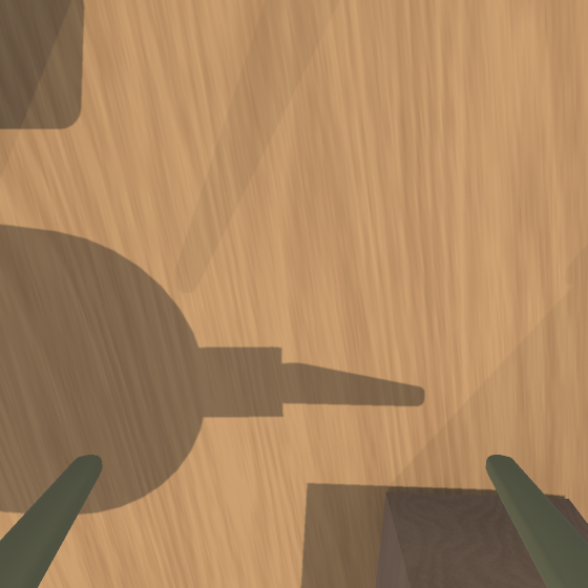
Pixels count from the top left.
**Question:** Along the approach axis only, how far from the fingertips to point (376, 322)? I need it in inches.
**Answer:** around 1.2 inches

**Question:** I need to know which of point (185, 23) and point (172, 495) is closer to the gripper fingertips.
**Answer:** point (172, 495)

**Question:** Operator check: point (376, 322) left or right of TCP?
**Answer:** right

